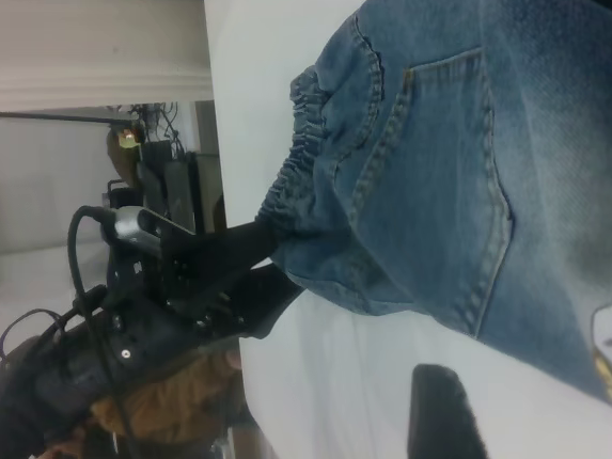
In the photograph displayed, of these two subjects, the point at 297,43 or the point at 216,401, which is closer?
the point at 297,43

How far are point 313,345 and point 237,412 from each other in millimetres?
1714

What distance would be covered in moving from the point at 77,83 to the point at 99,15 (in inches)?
3.43

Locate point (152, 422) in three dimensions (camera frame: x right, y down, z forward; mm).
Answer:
(-503, 633, 2140)

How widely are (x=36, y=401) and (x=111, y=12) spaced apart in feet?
1.846

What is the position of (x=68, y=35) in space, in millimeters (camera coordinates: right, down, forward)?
(-278, -228, 775)

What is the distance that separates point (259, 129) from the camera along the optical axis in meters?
0.640

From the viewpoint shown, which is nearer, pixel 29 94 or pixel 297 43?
pixel 297 43

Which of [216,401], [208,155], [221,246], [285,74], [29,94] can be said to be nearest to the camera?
[221,246]

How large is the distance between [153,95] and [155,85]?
0.021 metres

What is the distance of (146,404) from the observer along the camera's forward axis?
84.49 inches

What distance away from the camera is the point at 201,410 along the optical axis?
2160mm

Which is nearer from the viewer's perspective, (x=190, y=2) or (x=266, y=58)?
(x=266, y=58)

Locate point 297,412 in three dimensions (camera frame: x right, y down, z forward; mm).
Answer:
(-9, 190, 673)

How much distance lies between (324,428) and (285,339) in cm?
10.6

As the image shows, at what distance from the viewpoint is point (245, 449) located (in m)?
3.067

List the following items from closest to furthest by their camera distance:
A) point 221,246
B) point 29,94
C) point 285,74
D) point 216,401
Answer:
point 221,246, point 285,74, point 29,94, point 216,401

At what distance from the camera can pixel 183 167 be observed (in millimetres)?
1564

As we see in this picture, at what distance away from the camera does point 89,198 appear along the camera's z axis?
9.565 ft

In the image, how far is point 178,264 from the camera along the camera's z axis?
366 millimetres

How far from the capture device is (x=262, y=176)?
2.152 feet

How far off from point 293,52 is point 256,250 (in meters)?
0.205

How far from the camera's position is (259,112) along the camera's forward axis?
63.2 cm
